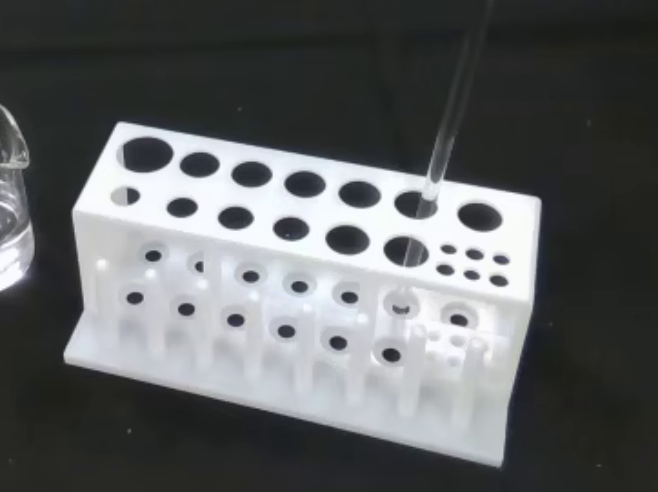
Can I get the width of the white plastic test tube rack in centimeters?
13.1 cm
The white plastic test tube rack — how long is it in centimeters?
22.8 cm
